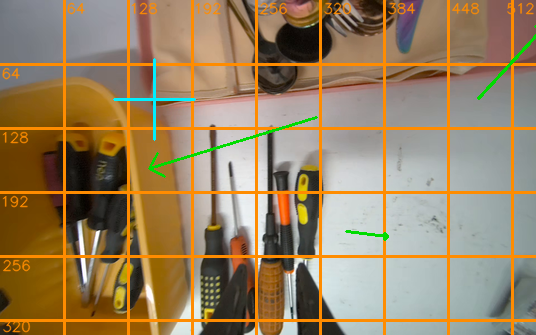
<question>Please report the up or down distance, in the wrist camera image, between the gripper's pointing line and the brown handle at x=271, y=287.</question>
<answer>down: 8.6 cm</answer>
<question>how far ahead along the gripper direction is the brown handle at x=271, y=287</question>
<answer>about 4.8 cm</answer>
